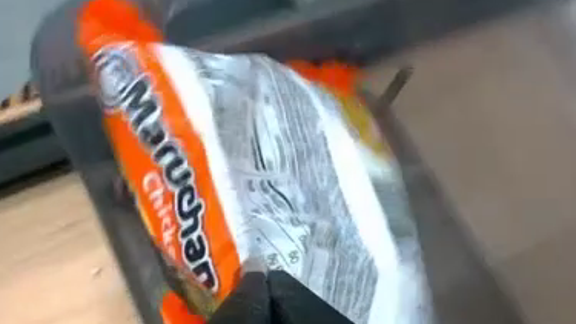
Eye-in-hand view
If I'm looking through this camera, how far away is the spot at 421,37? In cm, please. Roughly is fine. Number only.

24

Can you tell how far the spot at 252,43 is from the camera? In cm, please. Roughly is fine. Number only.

20

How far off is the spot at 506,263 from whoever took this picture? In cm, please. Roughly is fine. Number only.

21

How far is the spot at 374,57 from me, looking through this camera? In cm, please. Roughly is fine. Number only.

23

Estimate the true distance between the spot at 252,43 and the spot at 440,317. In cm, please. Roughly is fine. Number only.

12

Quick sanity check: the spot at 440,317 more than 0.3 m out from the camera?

no

